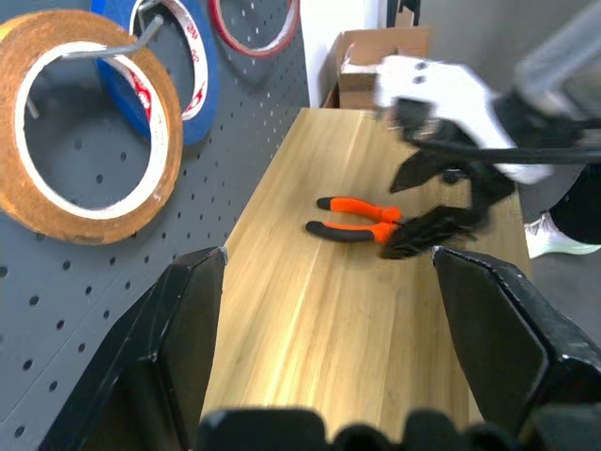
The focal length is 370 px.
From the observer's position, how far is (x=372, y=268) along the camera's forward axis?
0.36m

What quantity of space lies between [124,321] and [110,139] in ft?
0.59

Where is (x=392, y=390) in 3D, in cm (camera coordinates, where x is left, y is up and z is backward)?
(-7.1, -12.6, -28.3)

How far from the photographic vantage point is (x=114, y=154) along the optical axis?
0.718 ft

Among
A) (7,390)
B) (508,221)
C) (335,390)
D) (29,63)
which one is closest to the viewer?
(29,63)

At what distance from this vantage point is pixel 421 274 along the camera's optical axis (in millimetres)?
343

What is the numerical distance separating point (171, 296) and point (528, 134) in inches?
9.19

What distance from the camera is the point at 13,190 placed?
13.9 cm

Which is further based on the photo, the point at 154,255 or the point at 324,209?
the point at 324,209

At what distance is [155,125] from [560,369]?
0.21 m

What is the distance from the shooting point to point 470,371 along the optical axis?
0.08 m

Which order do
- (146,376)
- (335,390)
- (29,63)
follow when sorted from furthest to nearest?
(335,390)
(29,63)
(146,376)

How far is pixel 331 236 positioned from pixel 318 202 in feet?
0.17

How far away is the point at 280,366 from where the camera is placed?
30.6 cm

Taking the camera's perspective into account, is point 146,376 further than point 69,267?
No

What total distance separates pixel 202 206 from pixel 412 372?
9.68 inches

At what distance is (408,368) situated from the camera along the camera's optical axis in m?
0.29

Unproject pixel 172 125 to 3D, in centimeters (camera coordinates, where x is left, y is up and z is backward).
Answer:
(7.6, 6.0, -21.8)

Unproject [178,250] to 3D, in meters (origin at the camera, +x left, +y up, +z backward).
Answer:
(0.115, -0.023, -0.350)

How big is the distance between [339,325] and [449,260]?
0.771 feet

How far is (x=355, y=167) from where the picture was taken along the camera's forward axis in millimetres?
451

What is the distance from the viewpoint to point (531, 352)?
64 mm

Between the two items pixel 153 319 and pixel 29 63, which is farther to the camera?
pixel 29 63
